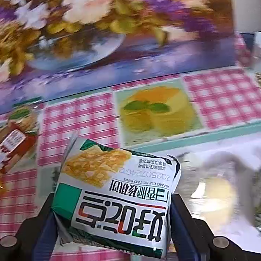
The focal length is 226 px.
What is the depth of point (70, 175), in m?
0.114
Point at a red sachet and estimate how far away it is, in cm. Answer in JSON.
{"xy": [13, 147], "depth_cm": 32.0}
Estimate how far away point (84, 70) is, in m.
0.371
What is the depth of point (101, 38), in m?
0.338
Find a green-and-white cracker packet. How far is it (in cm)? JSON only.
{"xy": [119, 199], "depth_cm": 10.6}
